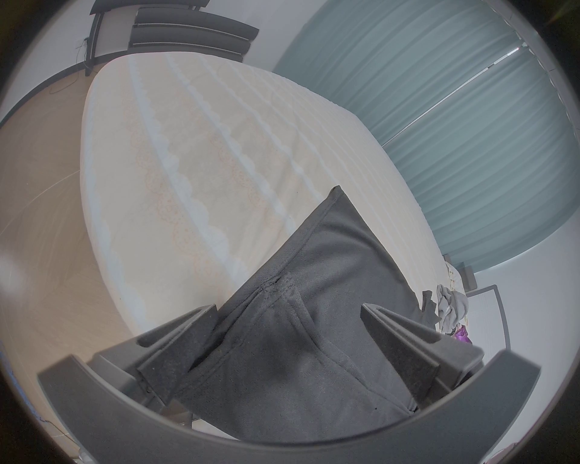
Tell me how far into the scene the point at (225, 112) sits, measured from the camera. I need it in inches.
about 7 inches
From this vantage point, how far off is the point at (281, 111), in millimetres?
about 271 millimetres
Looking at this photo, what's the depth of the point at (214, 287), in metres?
about 0.10 metres
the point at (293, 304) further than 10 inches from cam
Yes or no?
no
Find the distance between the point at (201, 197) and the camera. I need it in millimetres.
about 123 millimetres
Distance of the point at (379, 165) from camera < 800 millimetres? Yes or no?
yes
